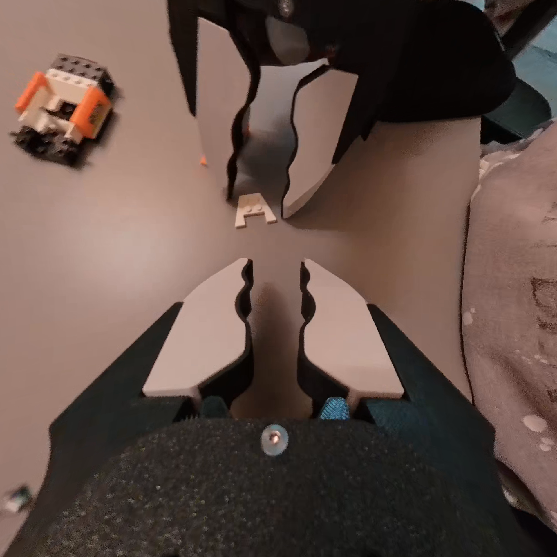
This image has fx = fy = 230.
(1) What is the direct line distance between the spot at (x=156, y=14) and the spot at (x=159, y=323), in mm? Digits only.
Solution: 292
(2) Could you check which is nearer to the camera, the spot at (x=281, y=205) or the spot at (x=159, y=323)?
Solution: spot at (x=159, y=323)
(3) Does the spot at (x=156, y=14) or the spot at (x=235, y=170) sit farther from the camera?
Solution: spot at (x=156, y=14)
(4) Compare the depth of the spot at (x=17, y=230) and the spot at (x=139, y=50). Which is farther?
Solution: spot at (x=139, y=50)
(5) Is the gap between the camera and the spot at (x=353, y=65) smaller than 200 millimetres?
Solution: Yes
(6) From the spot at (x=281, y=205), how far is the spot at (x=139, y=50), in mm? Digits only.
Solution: 189
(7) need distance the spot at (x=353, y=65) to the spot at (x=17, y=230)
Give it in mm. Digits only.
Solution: 223
